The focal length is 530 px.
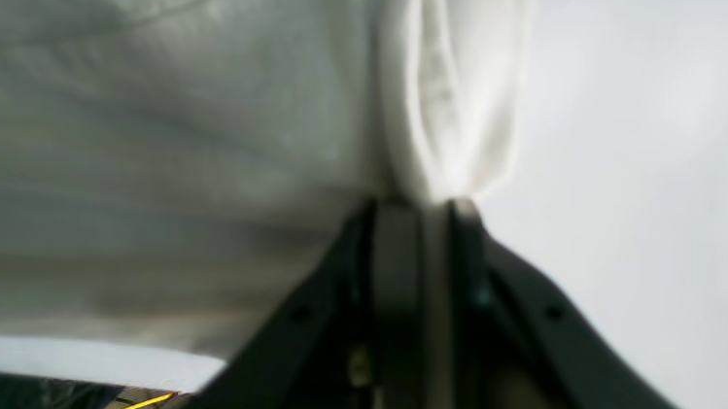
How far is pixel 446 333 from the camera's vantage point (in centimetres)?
9.3

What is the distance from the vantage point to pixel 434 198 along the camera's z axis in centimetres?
11.5

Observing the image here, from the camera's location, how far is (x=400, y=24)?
0.110 m

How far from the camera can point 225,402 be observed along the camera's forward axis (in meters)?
0.066

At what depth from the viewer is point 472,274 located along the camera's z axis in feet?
0.294

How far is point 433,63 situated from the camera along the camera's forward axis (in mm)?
112

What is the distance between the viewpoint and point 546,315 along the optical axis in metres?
0.079

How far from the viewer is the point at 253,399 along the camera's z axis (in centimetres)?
6.6

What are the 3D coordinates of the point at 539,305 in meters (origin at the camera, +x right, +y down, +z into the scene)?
(0.028, 0.016, 0.080)

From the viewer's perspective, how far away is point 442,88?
0.113 m
